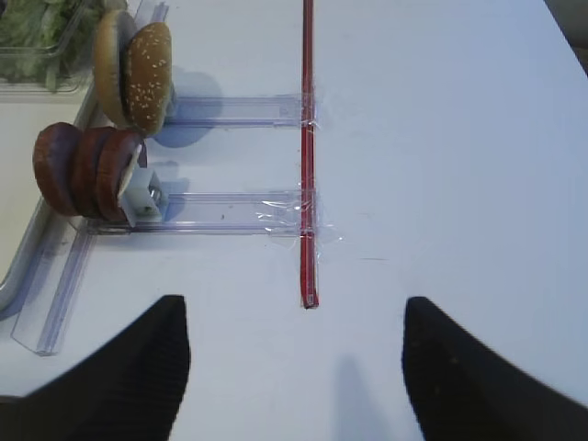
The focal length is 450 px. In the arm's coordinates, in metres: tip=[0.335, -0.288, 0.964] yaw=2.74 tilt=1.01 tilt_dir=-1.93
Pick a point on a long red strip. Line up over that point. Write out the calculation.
Long red strip: at (307, 179)
Where the gripper would land: (309, 438)
Error right in the picture ≈ 0.000 m
Error up in the picture ≈ 0.189 m
Picture right, in the arm's axes = (cos(yaw), sin(yaw)) = (cos(2.74), sin(2.74)) = (-0.920, 0.391)
Picture up, in the arm's axes = (-sin(yaw), cos(yaw)) = (-0.391, -0.920)
Move = error right × picture right + error up × picture up = 0.000 × (-0.920, 0.391) + 0.189 × (-0.391, -0.920) = (-0.074, -0.174) m
Goal = tip + move = (0.335, -0.288) + (-0.074, -0.174) = (0.261, -0.462) m
Distance to move = √((-0.074)² + (-0.174)²) = 0.189 m
Already lined up (within 0.02 m)? 0.189 ≥ 0.02, so no
